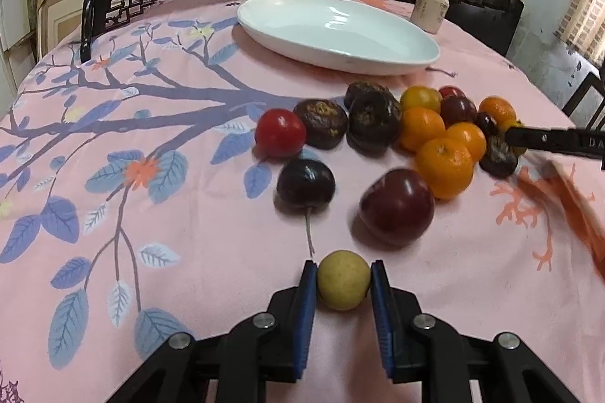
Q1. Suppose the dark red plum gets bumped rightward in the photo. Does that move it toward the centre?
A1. no

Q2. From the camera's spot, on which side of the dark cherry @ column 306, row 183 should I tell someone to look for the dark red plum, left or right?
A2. right

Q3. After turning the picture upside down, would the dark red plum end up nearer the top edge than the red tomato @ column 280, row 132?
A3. yes

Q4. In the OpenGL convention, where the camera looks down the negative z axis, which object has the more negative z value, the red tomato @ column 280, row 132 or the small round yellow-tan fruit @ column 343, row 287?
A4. the red tomato

